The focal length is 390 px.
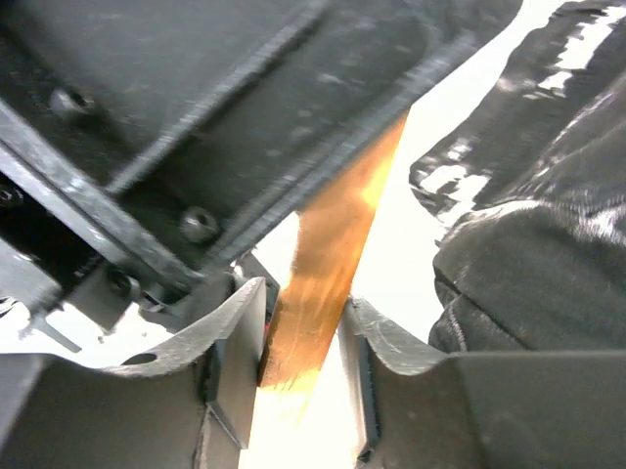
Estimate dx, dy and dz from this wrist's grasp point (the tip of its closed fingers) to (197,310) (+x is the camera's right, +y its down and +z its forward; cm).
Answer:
(-11.1, 5.3, 23.1)

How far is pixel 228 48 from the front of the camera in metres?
0.069

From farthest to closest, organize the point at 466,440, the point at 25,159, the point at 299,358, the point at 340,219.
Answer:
the point at 299,358, the point at 340,219, the point at 25,159, the point at 466,440

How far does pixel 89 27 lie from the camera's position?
0.067 m

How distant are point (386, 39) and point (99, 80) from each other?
0.053m

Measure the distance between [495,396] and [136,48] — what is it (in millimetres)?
76

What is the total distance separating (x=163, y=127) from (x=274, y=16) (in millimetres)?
29

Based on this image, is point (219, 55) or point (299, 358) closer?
point (219, 55)

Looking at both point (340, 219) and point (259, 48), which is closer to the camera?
point (259, 48)

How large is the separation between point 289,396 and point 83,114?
4.23 inches

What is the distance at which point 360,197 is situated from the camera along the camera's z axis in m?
0.102

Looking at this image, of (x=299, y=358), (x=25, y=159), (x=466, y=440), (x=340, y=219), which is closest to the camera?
(x=466, y=440)

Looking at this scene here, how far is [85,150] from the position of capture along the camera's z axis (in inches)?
2.66

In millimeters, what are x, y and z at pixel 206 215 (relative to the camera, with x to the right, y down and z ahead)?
(-22, -4, 78)

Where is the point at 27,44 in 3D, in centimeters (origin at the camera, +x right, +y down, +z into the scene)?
(-5.0, -3.4, 6.7)

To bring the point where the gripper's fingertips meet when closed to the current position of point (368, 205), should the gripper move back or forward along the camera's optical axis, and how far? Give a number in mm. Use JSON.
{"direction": "back", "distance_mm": 45}

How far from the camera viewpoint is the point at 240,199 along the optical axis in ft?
0.257

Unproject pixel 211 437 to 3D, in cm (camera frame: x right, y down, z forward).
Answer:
(-1.7, 3.2, 6.2)

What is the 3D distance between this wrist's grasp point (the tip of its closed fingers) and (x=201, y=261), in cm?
7.6

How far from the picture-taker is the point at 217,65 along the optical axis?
0.228 ft

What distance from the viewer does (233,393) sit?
7.7 centimetres

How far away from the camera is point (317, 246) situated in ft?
0.356

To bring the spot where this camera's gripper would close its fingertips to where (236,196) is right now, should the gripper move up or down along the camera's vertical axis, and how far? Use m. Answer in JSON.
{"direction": "up", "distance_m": 0.027}

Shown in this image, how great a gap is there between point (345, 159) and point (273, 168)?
1.4cm

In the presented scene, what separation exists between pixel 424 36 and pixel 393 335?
63 millimetres

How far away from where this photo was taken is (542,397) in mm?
31
